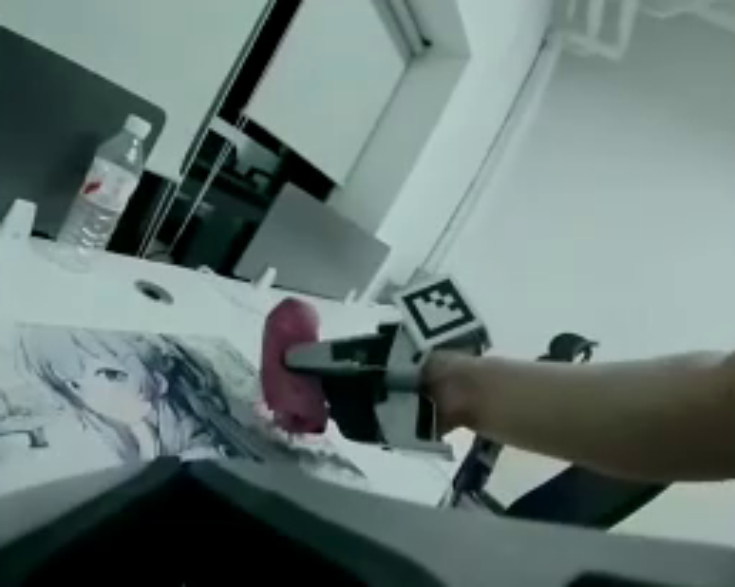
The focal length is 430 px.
Prompt: Estimate depth: the cloth at <289, 403>. Answer in a sentence.
Response: The cloth at <289, 403> appears at a camera distance of 0.422 m.

Prompt: If you stretched a string from the point at <326, 440> straight to the cloth at <289, 403>, how long would it be? Answer in a sentence.
Response: The point at <326, 440> and the cloth at <289, 403> sit about 0.147 m from each other.

Prompt: Distance between the point at <554, 277> and the point at <514, 175> please
Answer in a sentence.
Response: The 3D distance between the point at <554, 277> and the point at <514, 175> comes to 0.629 m.

